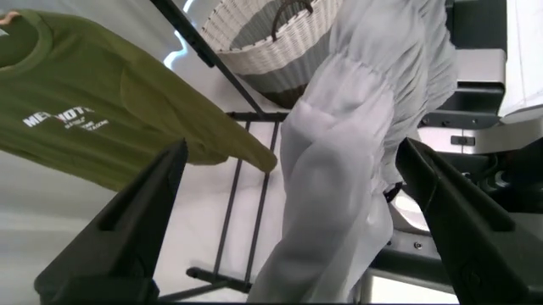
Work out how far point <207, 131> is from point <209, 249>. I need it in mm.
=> 734
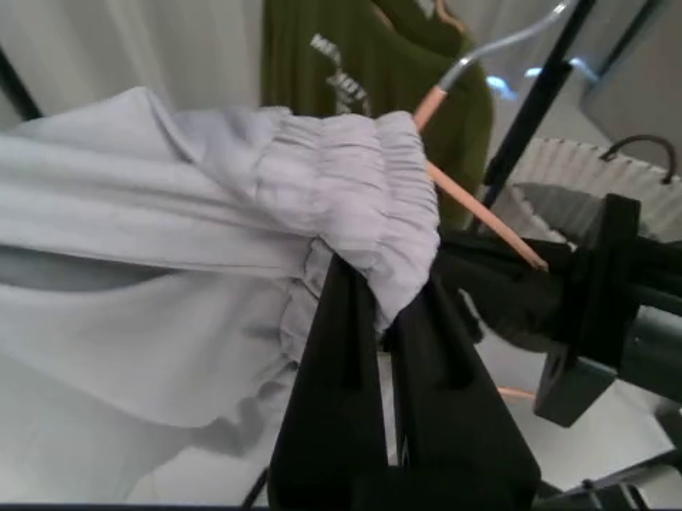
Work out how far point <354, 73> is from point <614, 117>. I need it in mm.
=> 1542
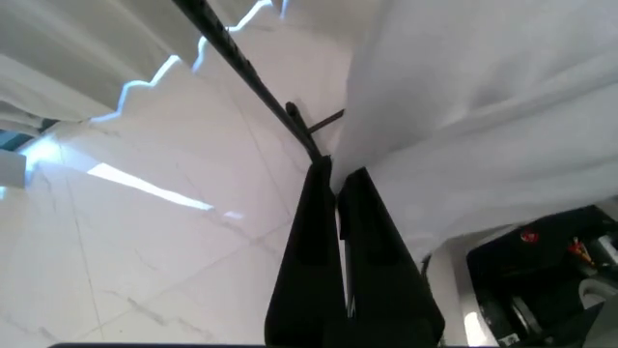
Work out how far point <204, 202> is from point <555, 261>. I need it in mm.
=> 1009
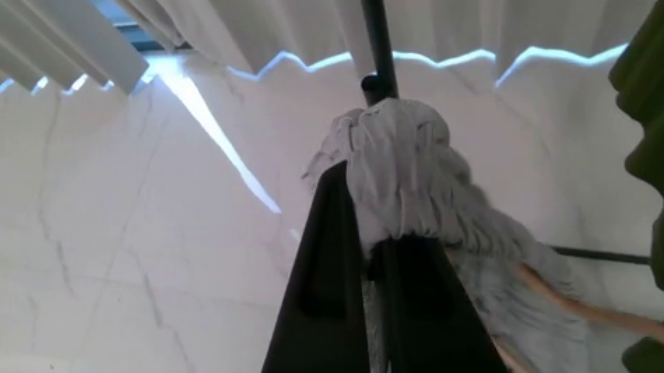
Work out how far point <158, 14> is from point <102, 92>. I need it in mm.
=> 465
